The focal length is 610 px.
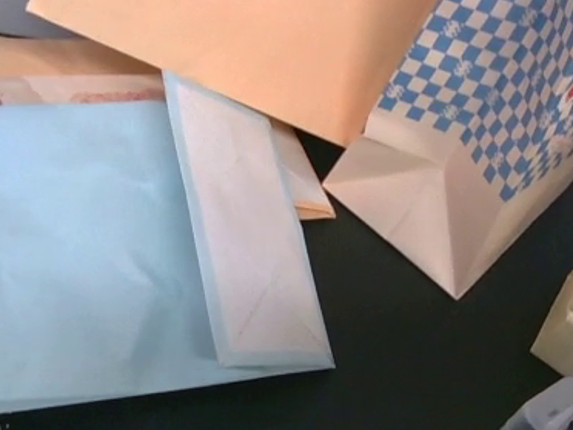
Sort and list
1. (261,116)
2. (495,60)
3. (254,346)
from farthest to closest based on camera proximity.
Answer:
(261,116) > (495,60) > (254,346)

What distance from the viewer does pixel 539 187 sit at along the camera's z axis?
18.16 inches

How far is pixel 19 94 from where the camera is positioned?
1.445ft

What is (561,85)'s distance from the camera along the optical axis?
36.4 cm

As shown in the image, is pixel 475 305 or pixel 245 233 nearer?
pixel 245 233

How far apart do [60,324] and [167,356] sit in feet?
0.210

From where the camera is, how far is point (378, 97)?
17.94 inches

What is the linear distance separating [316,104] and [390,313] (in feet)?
0.567

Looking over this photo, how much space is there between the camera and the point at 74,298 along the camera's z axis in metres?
0.348

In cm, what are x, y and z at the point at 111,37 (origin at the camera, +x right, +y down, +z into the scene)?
(-11.5, -11.6, 40.2)

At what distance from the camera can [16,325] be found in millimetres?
317

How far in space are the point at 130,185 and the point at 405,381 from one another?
0.232 m

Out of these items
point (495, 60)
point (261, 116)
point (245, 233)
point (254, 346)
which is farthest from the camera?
point (261, 116)

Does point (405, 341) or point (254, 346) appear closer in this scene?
point (254, 346)

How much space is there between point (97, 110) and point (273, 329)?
0.196 m

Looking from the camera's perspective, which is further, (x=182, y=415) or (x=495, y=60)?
(x=495, y=60)

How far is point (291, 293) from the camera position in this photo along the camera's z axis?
1.314ft

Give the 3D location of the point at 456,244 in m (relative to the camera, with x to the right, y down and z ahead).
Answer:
(0.133, 0.023, 0.471)

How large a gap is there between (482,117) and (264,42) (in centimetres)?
16.8

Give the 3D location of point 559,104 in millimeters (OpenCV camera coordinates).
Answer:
(169, -68, 378)

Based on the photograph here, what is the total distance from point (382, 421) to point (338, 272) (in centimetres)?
12.3

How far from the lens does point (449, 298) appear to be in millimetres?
483

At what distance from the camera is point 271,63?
0.452m
